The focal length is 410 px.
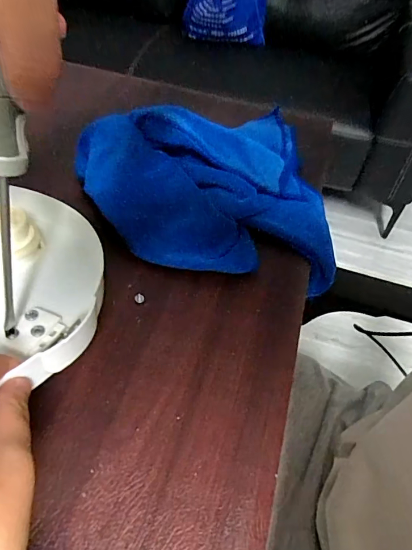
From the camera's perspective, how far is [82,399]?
25.8 cm

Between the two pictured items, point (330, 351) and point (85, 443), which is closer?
point (85, 443)

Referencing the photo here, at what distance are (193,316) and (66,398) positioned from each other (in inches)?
4.15

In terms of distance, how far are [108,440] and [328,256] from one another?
0.850ft

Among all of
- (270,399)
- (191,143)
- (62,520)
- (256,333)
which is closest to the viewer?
(62,520)

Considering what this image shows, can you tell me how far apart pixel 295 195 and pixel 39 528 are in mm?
333

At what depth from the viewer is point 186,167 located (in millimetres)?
362

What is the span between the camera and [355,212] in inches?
62.79

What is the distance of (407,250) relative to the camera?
60.35 inches

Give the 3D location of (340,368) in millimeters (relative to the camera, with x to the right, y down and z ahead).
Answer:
(397, 275, 1198)

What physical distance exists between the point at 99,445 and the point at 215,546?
8.6 cm

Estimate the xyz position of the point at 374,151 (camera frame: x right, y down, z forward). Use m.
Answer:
(0.541, -0.395, 1.301)

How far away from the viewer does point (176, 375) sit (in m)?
0.276

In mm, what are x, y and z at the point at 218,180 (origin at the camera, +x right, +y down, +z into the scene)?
(11, -85, 366)

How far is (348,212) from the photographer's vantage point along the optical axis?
62.78 inches

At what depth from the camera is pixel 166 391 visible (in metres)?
0.268

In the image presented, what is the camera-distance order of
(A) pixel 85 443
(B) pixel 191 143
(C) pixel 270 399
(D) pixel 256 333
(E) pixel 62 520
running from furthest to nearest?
(B) pixel 191 143 > (D) pixel 256 333 > (C) pixel 270 399 > (A) pixel 85 443 > (E) pixel 62 520

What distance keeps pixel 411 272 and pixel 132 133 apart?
4.577 feet

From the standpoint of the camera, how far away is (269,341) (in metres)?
0.300

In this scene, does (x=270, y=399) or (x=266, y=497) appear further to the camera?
(x=270, y=399)

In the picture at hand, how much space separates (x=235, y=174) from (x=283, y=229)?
68 millimetres

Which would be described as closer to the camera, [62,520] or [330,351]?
[62,520]

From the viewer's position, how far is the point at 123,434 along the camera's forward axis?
24.9 cm
